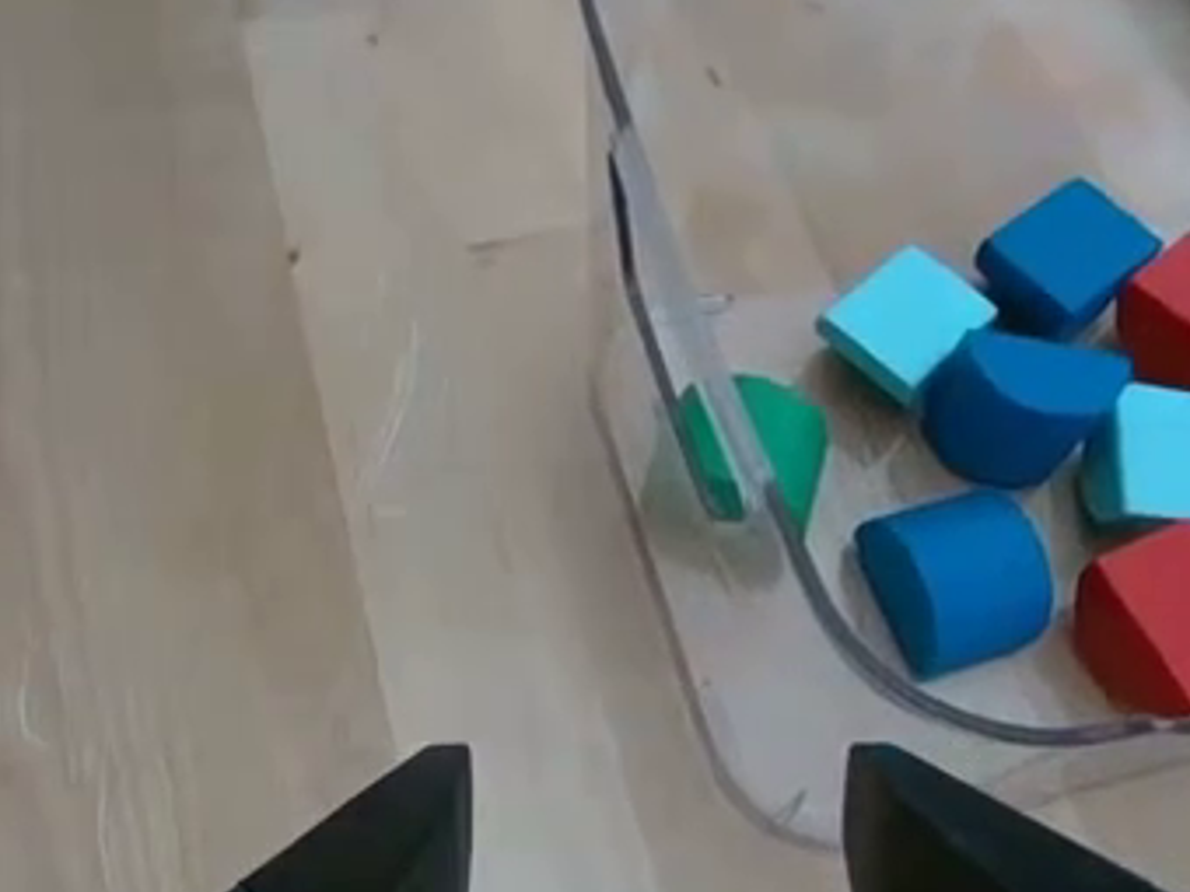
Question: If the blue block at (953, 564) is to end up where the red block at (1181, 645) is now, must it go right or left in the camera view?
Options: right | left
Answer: right

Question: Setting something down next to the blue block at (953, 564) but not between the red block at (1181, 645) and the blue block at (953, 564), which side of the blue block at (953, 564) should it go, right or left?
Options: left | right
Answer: left

